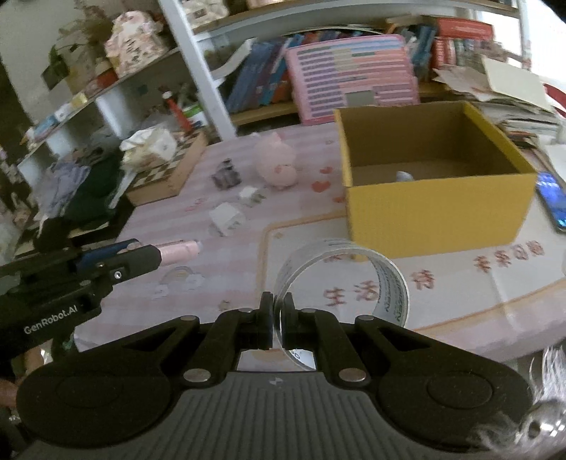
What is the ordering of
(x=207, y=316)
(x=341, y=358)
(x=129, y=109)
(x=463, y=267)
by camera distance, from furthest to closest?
(x=129, y=109)
(x=207, y=316)
(x=463, y=267)
(x=341, y=358)

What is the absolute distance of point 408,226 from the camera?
0.843ft

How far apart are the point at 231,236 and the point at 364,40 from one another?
1.868 feet

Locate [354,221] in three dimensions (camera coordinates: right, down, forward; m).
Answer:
(0.084, -0.015, 0.264)

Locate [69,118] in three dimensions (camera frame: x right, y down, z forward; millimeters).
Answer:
(-762, -441, 697)

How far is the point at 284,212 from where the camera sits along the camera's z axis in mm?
418

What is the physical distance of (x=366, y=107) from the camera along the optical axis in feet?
1.176

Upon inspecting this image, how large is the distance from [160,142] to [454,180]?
0.599m

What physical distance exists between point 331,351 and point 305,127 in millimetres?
630

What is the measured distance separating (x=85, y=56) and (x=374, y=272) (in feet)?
3.876

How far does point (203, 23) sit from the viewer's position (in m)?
0.467

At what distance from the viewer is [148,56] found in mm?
513

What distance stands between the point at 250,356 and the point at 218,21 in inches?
26.46

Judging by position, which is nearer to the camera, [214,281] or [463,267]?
[463,267]

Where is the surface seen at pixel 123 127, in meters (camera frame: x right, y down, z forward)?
(-0.543, -0.393, 0.789)

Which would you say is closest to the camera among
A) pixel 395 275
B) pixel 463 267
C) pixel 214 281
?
pixel 395 275

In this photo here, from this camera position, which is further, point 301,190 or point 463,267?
point 301,190

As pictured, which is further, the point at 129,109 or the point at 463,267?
the point at 129,109

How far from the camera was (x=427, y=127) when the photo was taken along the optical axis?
35.6 cm

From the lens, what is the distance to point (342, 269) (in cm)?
31.5

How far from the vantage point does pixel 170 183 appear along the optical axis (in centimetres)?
54.0

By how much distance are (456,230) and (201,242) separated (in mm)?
372

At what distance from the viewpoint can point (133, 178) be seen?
0.622m
